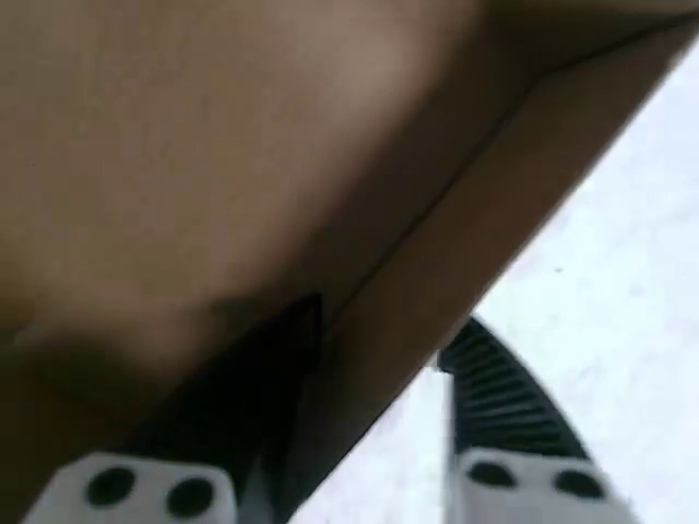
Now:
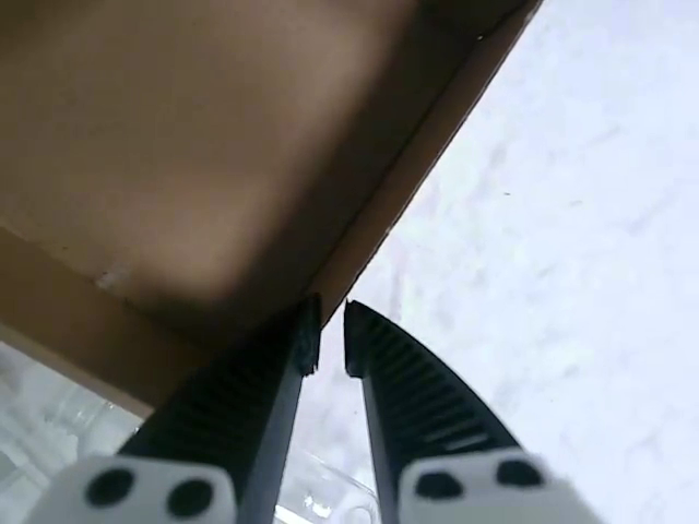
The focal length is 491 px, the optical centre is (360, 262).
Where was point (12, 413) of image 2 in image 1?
out of view
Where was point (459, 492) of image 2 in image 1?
on the gripper
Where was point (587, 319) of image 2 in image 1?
[629, 427]
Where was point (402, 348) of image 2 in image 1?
on the gripper
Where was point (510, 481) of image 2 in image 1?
on the gripper
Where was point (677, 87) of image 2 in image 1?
out of view
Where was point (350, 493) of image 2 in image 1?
out of view
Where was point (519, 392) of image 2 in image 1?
hidden
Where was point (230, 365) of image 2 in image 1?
on the gripper
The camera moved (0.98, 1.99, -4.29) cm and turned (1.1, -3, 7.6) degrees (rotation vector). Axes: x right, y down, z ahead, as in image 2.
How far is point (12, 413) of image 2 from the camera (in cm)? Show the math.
Match in image 1: out of view, so can't triangulate
Depth ≈ 17.3 cm
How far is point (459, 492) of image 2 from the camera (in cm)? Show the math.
Match in image 1: it moves with the camera, so can't triangulate
Depth ≈ 7.3 cm
